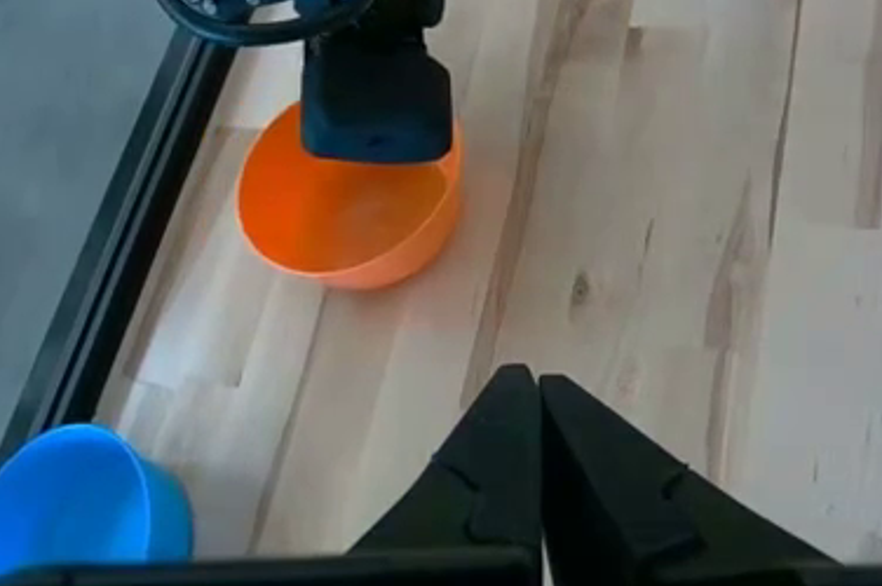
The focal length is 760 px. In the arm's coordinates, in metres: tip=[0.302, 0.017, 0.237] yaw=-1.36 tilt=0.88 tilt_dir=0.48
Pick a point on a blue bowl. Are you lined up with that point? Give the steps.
Blue bowl: pixel (80, 502)
Where the gripper would land, going straight down: (683, 581)
Error right in the picture ≈ -0.316 m
Error up in the picture ≈ 0.051 m
Picture right, in the arm's axes = (cos(yaw), sin(yaw)) = (cos(-1.36), sin(-1.36)) = (0.209, -0.978)
Picture up, in the arm's axes = (-sin(yaw), cos(yaw)) = (0.978, 0.209)
Move = error right × picture right + error up × picture up = -0.316 × (0.209, -0.978) + 0.051 × (0.978, 0.209) = (-0.016, 0.320) m
New position = tip + move = (0.302, 0.017) + (-0.016, 0.320) = (0.286, 0.337) m
Length of the move = √((-0.016)² + 0.320²) = 0.320 m
Lined up (within 0.02 m)? 0.320 ≥ 0.02, so no
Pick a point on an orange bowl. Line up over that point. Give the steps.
Orange bowl: pixel (345, 221)
Where the gripper would land, going straight down: (683, 581)
Error right in the picture ≈ -0.160 m
Error up in the picture ≈ 0.195 m
Picture right, in the arm's axes = (cos(yaw), sin(yaw)) = (cos(-1.36), sin(-1.36)) = (0.209, -0.978)
Picture up, in the arm's axes = (-sin(yaw), cos(yaw)) = (0.978, 0.209)
Move = error right × picture right + error up × picture up = -0.160 × (0.209, -0.978) + 0.195 × (0.978, 0.209) = (0.157, 0.197) m
New position = tip + move = (0.302, 0.017) + (0.157, 0.197) = (0.459, 0.214) m
Length of the move = √(0.157² + 0.197²) = 0.252 m
Lined up before the move (within 0.02 m)? 0.252 ≥ 0.02, so no
